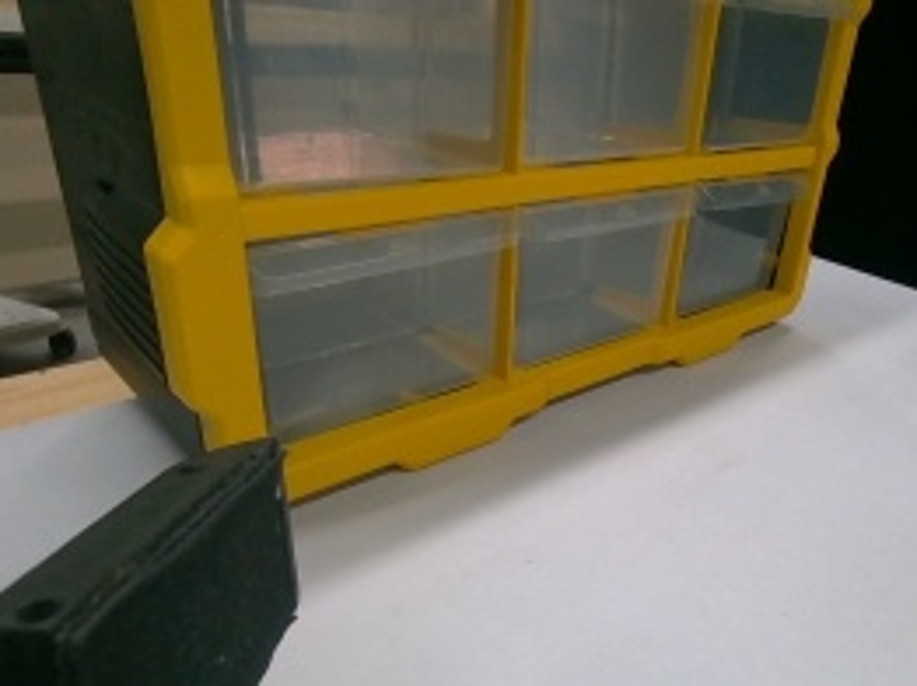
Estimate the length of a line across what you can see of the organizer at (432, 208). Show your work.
Real size ~ 40.9 cm
Edge pixels: (78, 250), (806, 250)
Size in pixels = 806 - 78 = 728 px
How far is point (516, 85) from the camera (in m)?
0.297
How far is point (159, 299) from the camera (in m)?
0.238
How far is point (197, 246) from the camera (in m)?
0.228
